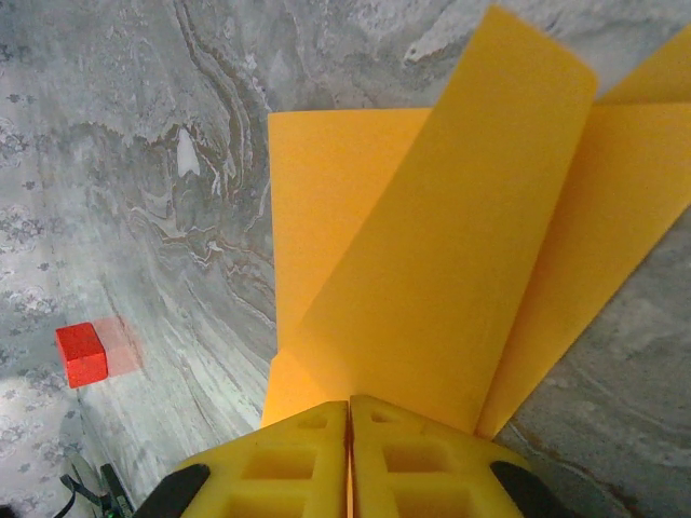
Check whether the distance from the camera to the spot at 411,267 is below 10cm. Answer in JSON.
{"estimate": true}
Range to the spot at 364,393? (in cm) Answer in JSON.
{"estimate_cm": 9.2}
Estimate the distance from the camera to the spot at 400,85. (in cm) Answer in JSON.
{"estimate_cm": 7.5}
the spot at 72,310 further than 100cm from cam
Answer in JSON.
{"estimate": false}
